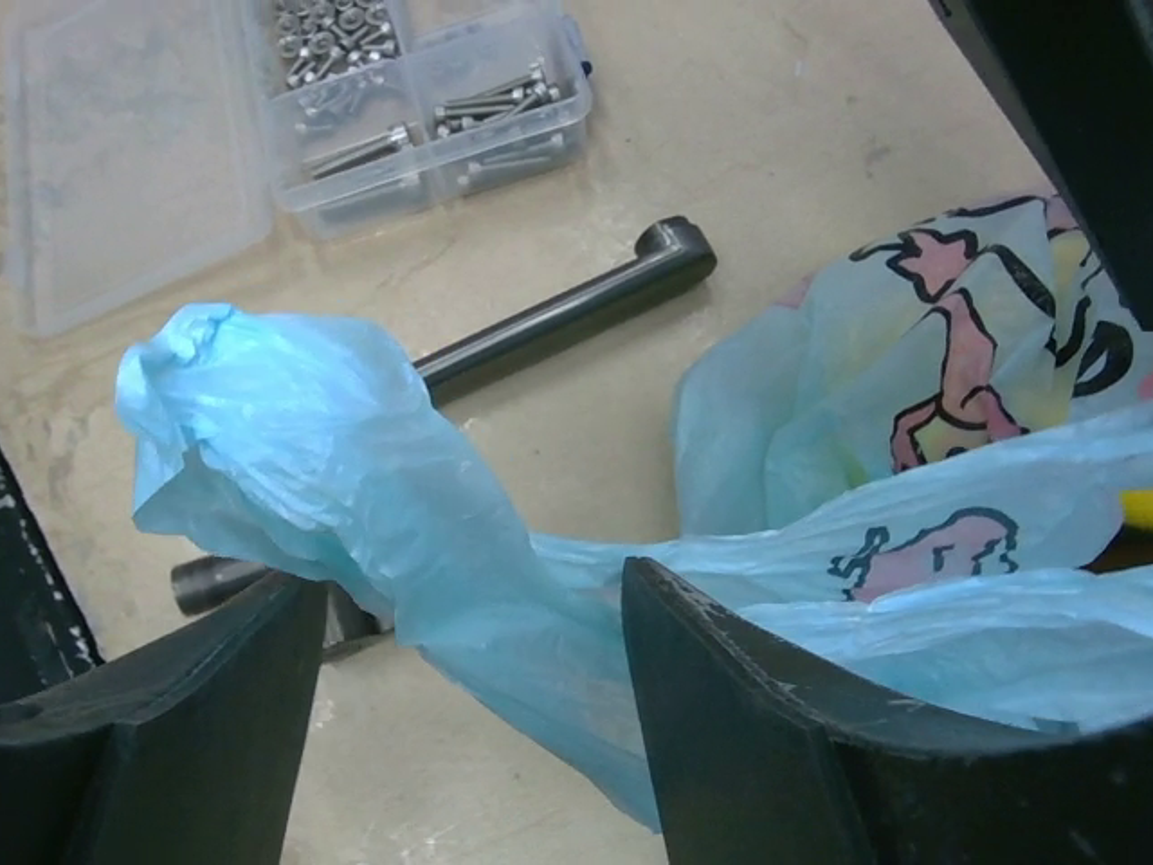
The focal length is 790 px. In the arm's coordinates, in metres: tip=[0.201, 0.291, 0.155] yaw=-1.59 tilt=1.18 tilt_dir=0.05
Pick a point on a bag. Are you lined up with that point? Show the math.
Bag: pixel (316, 469)
Going straight down, the gripper lands at: (471, 581)
Offset right in the image ≈ -0.017 m
Offset up in the image ≈ 0.011 m
Image right, in the arm's axes = (cos(yaw), sin(yaw)) = (cos(-1.59), sin(-1.59)) = (-0.019, -1.000)
Image up, in the arm's axes = (-sin(yaw), cos(yaw)) = (1.000, -0.019)
Move = offset right · image right + offset up · image up = -0.017 · (-0.019, -1.000) + 0.011 · (1.000, -0.019) = (0.011, 0.017) m
Target = tip + move = (0.201, 0.291) + (0.011, 0.017) = (0.212, 0.308) m
Distance to move = √(0.011² + 0.017²) = 0.02025 m
Lined up (within 0.02 m)? 0.02025 ≥ 0.02, so no
